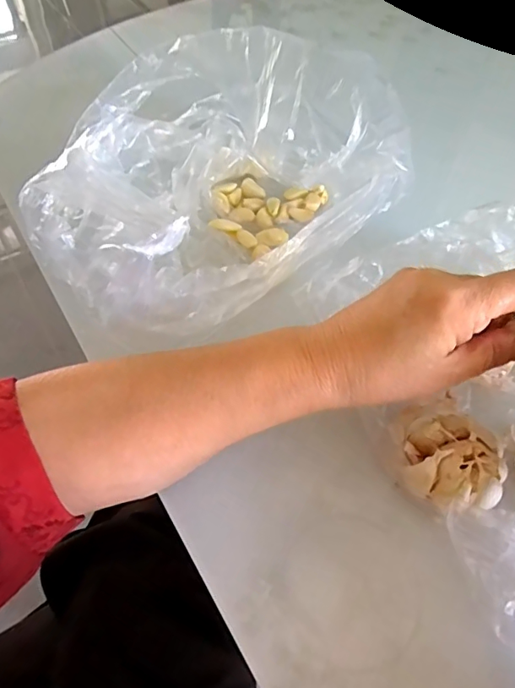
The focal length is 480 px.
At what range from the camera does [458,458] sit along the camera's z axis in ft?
0.818

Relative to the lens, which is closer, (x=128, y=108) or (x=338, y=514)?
(x=338, y=514)

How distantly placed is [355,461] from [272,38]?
0.940ft

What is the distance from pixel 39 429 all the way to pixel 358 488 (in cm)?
17.7

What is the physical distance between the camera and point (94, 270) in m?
0.316

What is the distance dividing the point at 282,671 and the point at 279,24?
0.715m

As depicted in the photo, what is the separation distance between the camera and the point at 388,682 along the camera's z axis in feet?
0.731

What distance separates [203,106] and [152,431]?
0.321 metres

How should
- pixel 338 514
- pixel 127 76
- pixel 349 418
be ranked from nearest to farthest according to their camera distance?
pixel 338 514
pixel 349 418
pixel 127 76

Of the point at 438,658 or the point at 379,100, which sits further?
the point at 379,100

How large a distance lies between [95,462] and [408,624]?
0.173m

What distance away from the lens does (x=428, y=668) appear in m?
0.224

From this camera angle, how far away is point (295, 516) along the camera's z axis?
0.269 meters

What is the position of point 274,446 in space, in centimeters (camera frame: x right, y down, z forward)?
(1.1, 6.3, 29.4)

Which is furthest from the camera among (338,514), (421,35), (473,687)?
(421,35)

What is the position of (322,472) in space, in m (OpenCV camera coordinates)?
(0.038, 0.076, 0.283)

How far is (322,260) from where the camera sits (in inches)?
13.16

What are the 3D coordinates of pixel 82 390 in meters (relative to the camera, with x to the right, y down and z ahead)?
(-0.093, 0.024, 0.254)

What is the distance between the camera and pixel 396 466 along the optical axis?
0.909ft

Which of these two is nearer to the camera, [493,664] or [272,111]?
[493,664]

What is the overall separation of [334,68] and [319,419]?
269 mm

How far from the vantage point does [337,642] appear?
0.232 metres

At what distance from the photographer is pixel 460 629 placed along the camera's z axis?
0.754 ft
